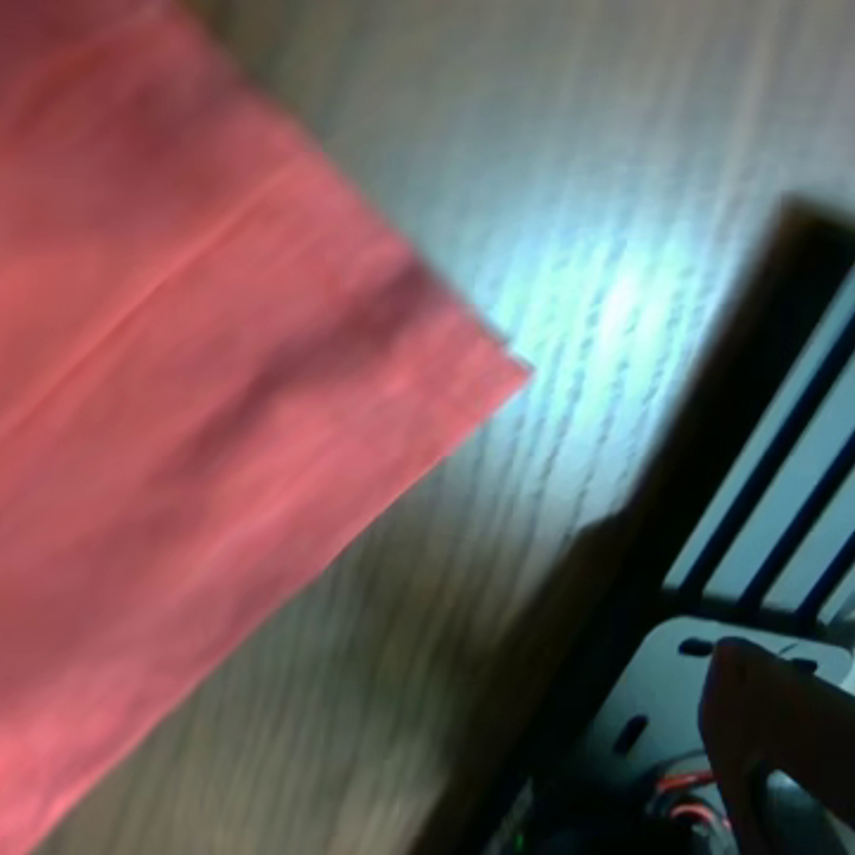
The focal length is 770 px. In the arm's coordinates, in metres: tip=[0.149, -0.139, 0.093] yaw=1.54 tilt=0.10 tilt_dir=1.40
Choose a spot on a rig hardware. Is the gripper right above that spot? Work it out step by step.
Rig hardware: at (849, 404)
Spot straight below the gripper: (274, 378)
Offset right in the picture ~ 0.140 m
Offset up in the picture ~ -0.004 m
Picture right, in the arm's axes = (cos(yaw), sin(yaw)) = (cos(1.54), sin(1.54)) = (0.031, 1.000)
Picture up, in the arm's axes = (-sin(yaw), cos(yaw)) = (-1.000, 0.031)
Move = offset right * picture right + offset up * picture up = 0.140 * (0.031, 1.000) + (-0.004) * (-1.000, 0.031) = (0.008, 0.140) m
Target = tip + move = (0.149, -0.139) + (0.008, 0.140) = (0.157, 0.001) m
Length of the move = sqrt(0.008**2 + 0.140**2) = 0.140 m
Lined up (within 0.02 m)? 0.140 >= 0.02, so no
